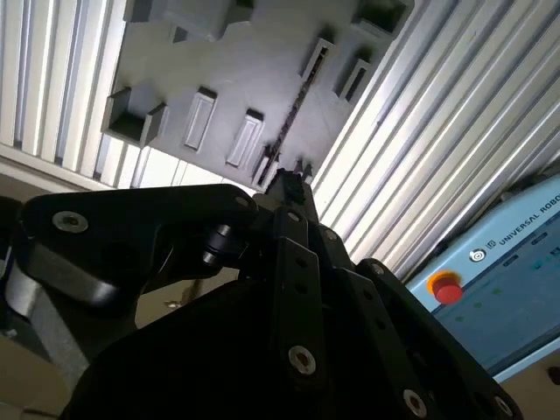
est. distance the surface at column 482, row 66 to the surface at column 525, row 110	65 mm
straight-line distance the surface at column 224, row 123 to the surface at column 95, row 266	277 mm
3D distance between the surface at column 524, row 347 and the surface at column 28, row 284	553 mm
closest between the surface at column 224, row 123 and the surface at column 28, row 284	The surface at column 28, row 284
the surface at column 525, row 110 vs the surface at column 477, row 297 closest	The surface at column 525, row 110
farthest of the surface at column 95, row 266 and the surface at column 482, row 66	The surface at column 482, row 66
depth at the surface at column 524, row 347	445 mm
